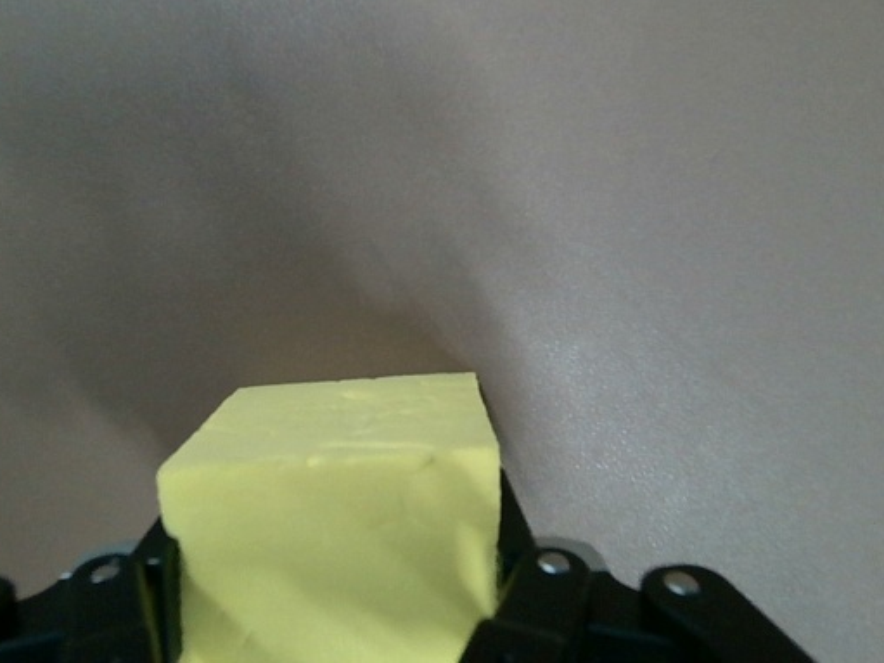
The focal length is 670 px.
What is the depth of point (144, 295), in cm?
17.5
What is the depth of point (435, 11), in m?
0.168
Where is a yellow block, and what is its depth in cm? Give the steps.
Position in the image: (329, 508)
Edge pixels: (163, 518), (497, 518)
Size in pixels = 497 - 163 = 334 px
Actual size: about 6.0 cm
Distance from the camera = focal length * actual size / size in pixels = 670 * 6.0 / 334 = 12.0 cm
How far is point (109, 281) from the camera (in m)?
0.175
